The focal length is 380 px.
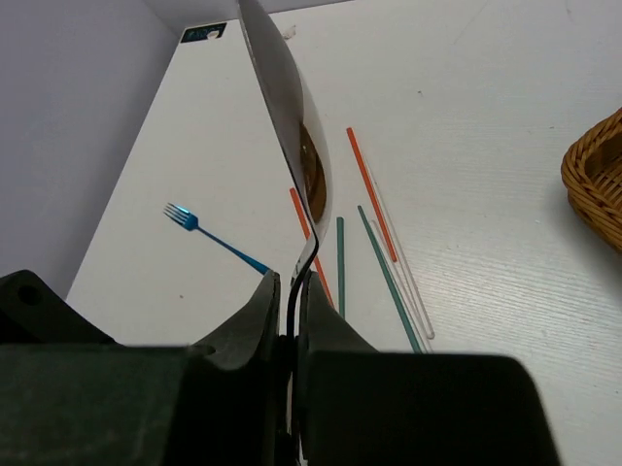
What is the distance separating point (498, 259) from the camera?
36.4 cm

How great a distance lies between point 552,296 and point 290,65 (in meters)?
0.321

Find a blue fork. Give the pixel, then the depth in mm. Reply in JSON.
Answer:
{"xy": [190, 222], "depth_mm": 561}

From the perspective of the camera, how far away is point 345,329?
0.090 m

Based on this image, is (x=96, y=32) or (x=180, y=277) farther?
(x=96, y=32)

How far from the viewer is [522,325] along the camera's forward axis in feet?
1.108

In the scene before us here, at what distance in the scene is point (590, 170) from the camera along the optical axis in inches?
12.83

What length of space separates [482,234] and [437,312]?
89 millimetres

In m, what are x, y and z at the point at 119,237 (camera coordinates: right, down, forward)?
(-0.319, -0.002, 0.628)

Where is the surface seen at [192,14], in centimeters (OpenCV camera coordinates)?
(-22.2, -42.2, 70.7)

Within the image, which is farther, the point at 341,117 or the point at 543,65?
the point at 341,117

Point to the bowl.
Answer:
(314, 182)

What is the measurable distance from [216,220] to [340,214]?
19.0 centimetres

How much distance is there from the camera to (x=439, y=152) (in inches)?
16.78

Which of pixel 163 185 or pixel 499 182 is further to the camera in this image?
pixel 163 185

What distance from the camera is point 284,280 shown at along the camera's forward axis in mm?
461

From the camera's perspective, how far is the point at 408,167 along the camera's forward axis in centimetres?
43.7

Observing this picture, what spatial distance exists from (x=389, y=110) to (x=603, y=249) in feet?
0.899

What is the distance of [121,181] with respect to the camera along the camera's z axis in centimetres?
67.6
